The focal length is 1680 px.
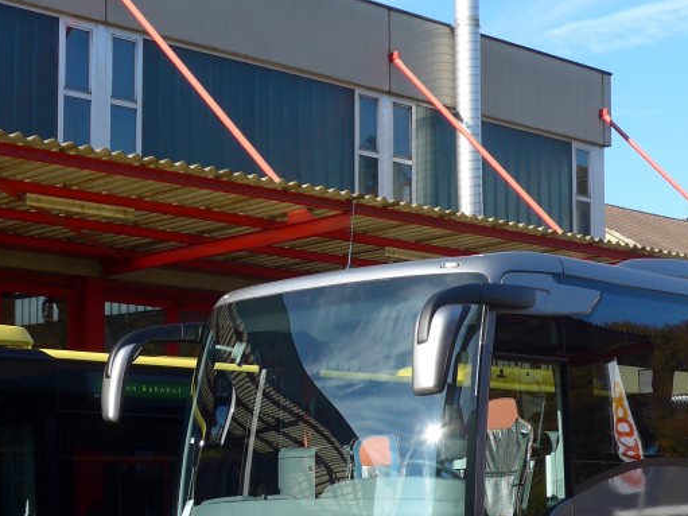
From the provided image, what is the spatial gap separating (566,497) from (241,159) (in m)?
11.2

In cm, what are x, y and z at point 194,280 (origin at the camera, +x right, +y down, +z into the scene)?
(-168, 26, 1891)

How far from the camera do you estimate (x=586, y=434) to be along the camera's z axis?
9891mm

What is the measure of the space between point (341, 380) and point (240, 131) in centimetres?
1089

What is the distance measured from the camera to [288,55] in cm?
2103

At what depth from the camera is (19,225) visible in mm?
16019

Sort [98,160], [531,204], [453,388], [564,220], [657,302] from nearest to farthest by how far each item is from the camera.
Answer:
[453,388], [657,302], [98,160], [531,204], [564,220]

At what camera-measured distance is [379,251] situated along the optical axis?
17.3 meters

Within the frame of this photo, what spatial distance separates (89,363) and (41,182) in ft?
6.40

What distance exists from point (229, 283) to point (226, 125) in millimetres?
1852

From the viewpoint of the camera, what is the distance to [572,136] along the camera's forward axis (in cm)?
2515

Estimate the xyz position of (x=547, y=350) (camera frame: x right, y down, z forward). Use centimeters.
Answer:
(118, 54, 974)

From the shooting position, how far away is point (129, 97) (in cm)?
1931

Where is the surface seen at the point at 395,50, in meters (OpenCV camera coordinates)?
(0.67, -2.72, 22.37)

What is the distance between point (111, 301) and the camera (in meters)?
18.0

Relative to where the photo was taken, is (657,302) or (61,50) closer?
(657,302)

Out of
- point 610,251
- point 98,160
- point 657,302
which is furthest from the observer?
point 610,251

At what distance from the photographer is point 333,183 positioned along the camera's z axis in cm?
2175

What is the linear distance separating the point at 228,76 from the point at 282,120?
3.21ft

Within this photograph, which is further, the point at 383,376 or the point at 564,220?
the point at 564,220

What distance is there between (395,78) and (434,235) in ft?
21.4

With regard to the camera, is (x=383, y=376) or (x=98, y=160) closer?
(x=383, y=376)

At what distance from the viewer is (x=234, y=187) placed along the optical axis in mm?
13798
